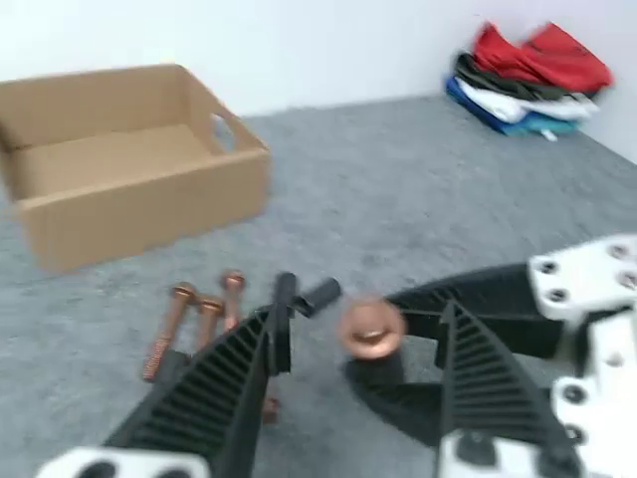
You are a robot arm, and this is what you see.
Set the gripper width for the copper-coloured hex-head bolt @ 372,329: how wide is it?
0.020 m
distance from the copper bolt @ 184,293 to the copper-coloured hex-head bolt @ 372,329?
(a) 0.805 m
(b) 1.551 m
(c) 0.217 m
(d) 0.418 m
c
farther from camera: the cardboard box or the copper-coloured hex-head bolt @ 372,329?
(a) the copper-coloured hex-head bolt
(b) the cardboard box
b
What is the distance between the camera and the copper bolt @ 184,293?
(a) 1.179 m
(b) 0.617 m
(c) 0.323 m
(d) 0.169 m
c
